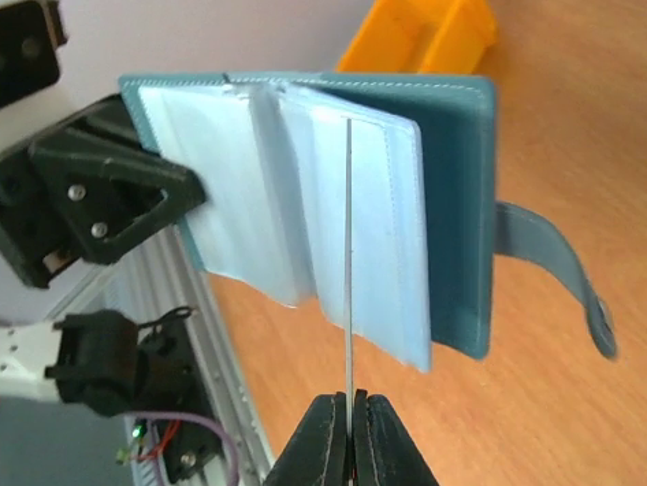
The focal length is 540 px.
Let me know how far beyond pixel [308, 442] pixel [8, 323] sits along the viewing direction. 774 millimeters
Measure the straight-line distance from pixel [308, 442] to pixel [595, 21]. 556 millimeters
Depth estimate for pixel [192, 301], please. 679 millimeters
Do you think pixel [112, 445] or pixel [595, 21] is closer to the camera? pixel [595, 21]
Could you estimate how far pixel [532, 160] is from the camera? 476 millimeters
I want to know how far pixel [126, 91] is from the camera. 221 millimeters
Estimate, in the real 3D scene, the distance from pixel [532, 160] to pixel [112, 445]. 566 millimeters
